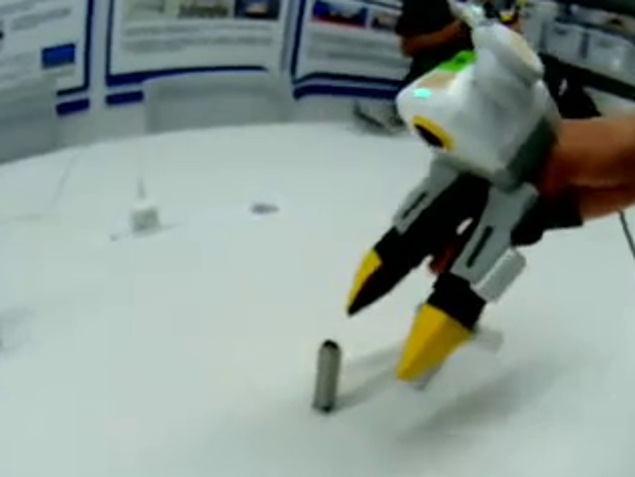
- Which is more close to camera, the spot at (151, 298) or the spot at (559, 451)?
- The spot at (559, 451)
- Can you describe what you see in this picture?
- A hand holds a white and grey gripper with black and yellow fingers over a white table, near a small upright metallic cylinder, with posters and a person in the background.
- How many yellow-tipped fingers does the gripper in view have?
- The gripper has two yellow-tipped fingers.
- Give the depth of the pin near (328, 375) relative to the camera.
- 0.267 m
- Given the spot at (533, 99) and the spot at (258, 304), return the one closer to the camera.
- The spot at (533, 99)
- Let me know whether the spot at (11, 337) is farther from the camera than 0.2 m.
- Yep
